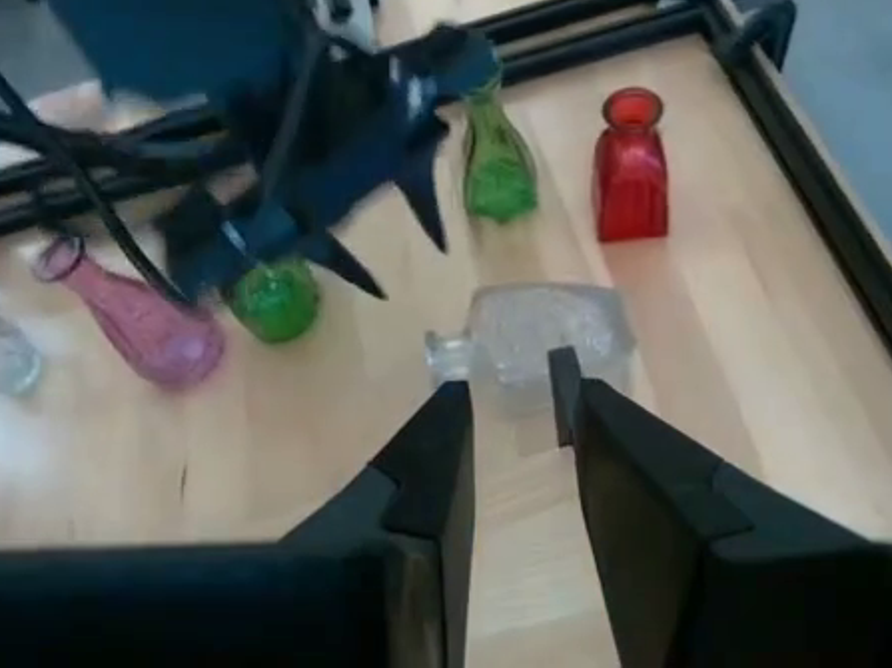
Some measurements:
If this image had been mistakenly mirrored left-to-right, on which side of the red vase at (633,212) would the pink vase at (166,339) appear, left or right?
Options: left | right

right

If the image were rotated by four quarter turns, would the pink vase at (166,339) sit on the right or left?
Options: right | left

left

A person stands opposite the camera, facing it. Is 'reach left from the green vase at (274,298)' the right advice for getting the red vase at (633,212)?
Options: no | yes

yes

